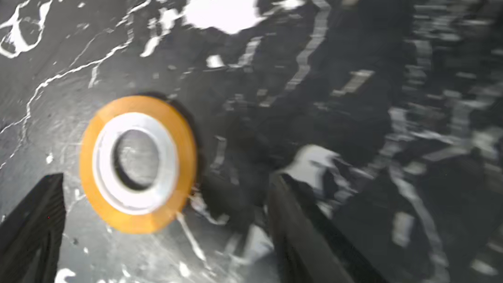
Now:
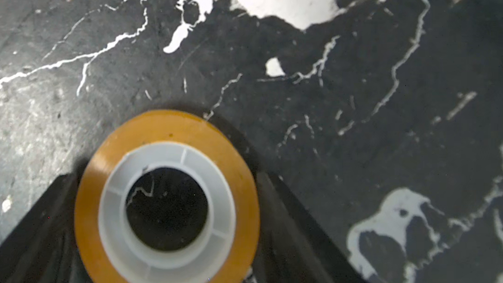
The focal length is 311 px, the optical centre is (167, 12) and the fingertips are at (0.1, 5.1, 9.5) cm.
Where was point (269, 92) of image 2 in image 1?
[211, 79]
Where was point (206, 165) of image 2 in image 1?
[158, 128]
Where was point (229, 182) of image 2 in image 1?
[173, 139]
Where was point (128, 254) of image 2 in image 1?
[113, 188]
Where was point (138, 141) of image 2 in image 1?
[116, 113]
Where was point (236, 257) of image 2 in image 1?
[180, 188]
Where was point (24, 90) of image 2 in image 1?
[60, 86]
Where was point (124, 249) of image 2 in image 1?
[110, 185]
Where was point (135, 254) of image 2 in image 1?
[117, 187]
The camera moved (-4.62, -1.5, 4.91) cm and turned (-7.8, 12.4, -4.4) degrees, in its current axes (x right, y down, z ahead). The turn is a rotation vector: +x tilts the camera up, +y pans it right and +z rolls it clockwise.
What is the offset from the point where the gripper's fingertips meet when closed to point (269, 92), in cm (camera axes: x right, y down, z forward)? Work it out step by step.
Match in image 1: (211, 79)
Lens distortion: small
Without the rotation = (211, 79) rotated by (7.8, -12.4, 4.4) degrees = (140, 36)
Shift in x = 140 - 269 = -129 px
Pixels from centre = 140 - 167 = -27 px
Depth = (focal length · move right - pixels from centre · move ahead) / shift = (311 · (-4.62) - (-27) · 4.91) / (-129) = (-1436.82 - (-132.57)) / (-129) = -1304.25 / (-129) = 10.1 cm
Right of the camera ≈ 3.4 cm
Down from the camera ≈ 2.4 cm
Offset = (right, down, depth) - fingertips = (3.4, 2.4, 10.1) - (0.1, 5.1, 9.5) = (3.3, -2.7, 0.6) cm
Between the fingers? no
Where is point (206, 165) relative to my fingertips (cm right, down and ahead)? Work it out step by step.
Match in image 1: (158, 128)
Lens distortion: small
Without the rotation = (158, 128) rotated by (7.8, -12.4, 4.4) degrees = (84, 81)
Shift in x = 84 - 206 = -122 px
Pixels from centre = 84 - 167 = -83 px
Depth = (focal length · move right - pixels from centre · move ahead) / shift = (311 · (-4.62) - (-83) · 4.91) / (-122) = (-1436.82 - (-407.53)) / (-122) = -1029.29 / (-122) = 8.4 cm
Right of the camera ≈ 1.1 cm
Down from the camera ≈ 3.9 cm
Offset = (right, down, depth) - fingertips = (1.1, 3.9, 8.4) - (0.1, 5.1, 9.5) = (1.0, -1.2, -1.1) cm
Between the fingers? maybe
